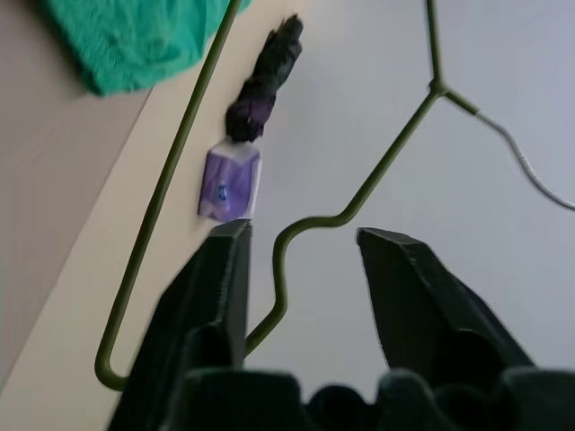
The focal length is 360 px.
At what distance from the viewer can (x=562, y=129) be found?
2.227 ft

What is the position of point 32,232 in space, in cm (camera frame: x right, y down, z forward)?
(-17.3, 1.2, 24.0)

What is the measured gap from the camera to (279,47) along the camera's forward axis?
2.071 feet

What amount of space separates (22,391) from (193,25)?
355mm

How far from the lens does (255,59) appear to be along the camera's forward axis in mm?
613

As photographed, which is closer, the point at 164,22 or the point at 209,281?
the point at 209,281

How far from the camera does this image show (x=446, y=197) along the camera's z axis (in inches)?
26.58

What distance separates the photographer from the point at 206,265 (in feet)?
0.232

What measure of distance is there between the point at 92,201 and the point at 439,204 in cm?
59.2

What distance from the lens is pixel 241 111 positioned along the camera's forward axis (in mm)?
561

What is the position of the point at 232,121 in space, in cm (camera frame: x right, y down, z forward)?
(-8.5, -14.9, 57.0)

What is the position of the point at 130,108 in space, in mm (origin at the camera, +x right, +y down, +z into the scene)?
(-132, -91, 301)

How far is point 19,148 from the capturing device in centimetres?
20.7

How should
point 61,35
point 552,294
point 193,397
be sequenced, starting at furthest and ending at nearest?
point 552,294 → point 61,35 → point 193,397

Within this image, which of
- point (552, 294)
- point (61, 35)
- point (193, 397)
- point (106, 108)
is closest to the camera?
point (193, 397)

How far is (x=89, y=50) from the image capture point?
0.215m

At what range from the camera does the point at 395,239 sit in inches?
3.33

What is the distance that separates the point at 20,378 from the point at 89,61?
0.247 meters

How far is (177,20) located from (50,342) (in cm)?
29.5

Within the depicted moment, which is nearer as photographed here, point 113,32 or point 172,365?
point 172,365

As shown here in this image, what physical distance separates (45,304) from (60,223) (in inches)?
2.74

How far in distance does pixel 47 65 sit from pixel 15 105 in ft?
0.102

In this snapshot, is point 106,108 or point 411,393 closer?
point 411,393
